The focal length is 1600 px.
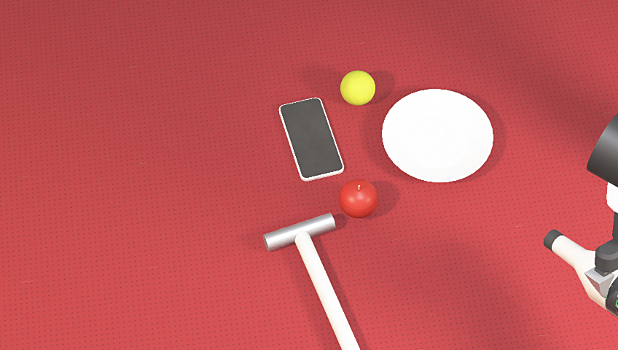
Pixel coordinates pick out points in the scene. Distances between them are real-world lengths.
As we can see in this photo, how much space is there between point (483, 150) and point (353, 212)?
0.800 feet

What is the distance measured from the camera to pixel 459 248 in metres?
2.463

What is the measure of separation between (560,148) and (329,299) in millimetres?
469

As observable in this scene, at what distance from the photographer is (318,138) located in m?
2.558

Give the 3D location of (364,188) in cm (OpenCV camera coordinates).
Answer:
(8.5, 2.1, 245.3)

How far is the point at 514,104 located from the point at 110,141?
0.659 metres

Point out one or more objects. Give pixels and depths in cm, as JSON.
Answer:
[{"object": "phone", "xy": [311, 139], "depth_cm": 255.7}, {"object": "plate", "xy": [437, 135], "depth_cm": 256.6}]

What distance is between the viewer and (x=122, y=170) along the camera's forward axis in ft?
8.314

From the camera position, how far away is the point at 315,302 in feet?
7.918

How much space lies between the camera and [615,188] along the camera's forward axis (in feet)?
6.952

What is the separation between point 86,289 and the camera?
2.423 m

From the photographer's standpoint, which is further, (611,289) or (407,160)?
(407,160)

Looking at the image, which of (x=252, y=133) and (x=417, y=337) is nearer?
(x=417, y=337)

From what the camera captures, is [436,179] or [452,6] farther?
[452,6]

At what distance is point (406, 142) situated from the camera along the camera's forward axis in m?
2.560

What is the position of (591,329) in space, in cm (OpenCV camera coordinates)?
(42.3, 23.2, 239.1)

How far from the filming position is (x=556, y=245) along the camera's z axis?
7.621 feet

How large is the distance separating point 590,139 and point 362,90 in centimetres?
37.6
